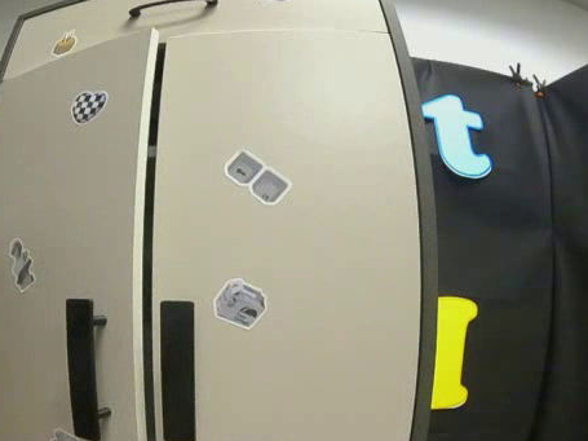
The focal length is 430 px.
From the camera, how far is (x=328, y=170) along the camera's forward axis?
40.5 cm

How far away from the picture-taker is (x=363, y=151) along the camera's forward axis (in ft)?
1.344

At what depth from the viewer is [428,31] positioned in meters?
1.233

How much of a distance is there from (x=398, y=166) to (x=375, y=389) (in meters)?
0.247

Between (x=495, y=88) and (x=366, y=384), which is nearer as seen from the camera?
(x=366, y=384)

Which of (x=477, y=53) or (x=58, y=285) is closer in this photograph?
(x=58, y=285)

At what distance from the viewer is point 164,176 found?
1.331ft

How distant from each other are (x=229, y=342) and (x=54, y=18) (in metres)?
0.577

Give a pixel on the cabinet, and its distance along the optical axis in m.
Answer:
(282, 330), 0.369 m

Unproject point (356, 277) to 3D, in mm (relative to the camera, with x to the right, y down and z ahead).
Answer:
(59, 59, 380)

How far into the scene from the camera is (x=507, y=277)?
1007 millimetres

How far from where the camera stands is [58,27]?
1.552 ft

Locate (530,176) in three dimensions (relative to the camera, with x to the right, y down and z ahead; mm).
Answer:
(695, -174, 1076)

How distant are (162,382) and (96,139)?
285mm

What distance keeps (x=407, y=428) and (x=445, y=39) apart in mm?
1360

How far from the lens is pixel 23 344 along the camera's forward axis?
352 millimetres

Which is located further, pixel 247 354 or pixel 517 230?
pixel 517 230

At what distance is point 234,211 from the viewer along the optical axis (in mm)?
395
